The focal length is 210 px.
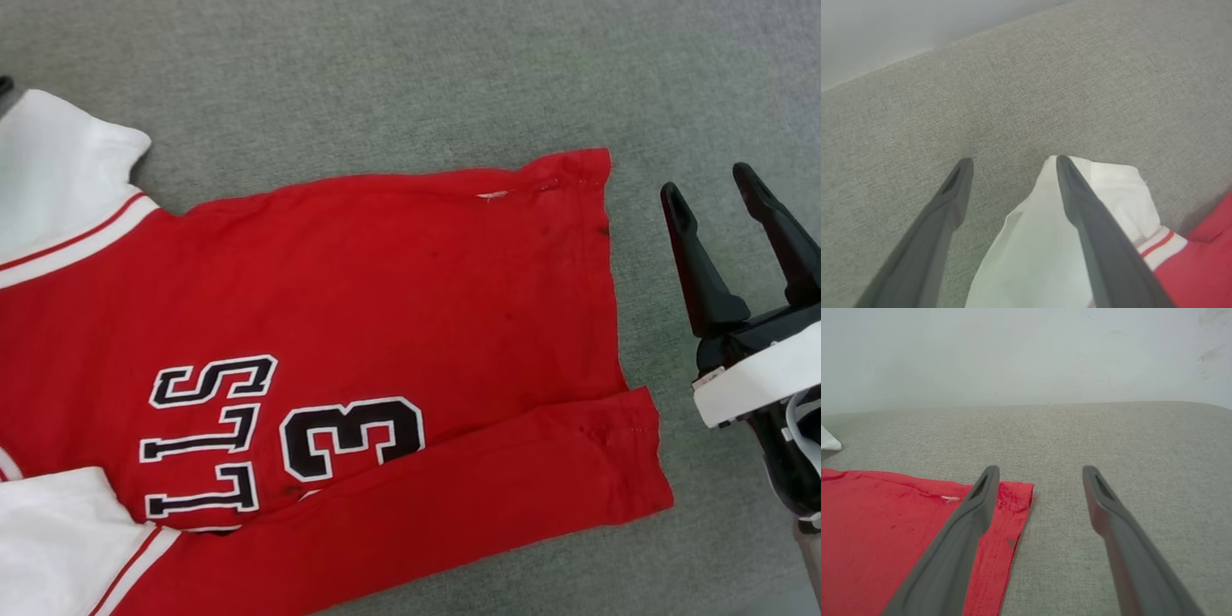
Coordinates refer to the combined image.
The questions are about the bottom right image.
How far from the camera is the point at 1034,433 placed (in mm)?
280

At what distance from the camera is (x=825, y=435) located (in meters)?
0.301

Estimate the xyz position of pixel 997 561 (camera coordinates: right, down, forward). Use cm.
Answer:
(-2.2, 7.4, 15.7)

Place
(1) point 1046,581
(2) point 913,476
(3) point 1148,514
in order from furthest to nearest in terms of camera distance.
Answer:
(2) point 913,476
(3) point 1148,514
(1) point 1046,581

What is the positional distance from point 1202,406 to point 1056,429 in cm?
24.8

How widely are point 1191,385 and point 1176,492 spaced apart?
1.337 ft

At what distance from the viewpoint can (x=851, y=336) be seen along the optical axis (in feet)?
1.545

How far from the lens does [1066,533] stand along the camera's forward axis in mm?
172

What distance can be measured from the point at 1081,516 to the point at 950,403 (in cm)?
49.1

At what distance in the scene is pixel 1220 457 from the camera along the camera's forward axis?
217mm

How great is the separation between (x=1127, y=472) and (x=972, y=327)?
424 mm

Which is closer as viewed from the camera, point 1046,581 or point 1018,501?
point 1046,581

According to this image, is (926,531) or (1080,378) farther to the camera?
(1080,378)

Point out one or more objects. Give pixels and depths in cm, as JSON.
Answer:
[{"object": "pale wall", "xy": [1022, 351], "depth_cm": 45.0}]

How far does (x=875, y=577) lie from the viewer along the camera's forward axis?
159mm

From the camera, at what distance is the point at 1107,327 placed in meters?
0.400

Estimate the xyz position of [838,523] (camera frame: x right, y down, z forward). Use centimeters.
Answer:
(-17.6, 5.8, 19.9)

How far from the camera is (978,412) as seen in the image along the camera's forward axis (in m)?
0.357
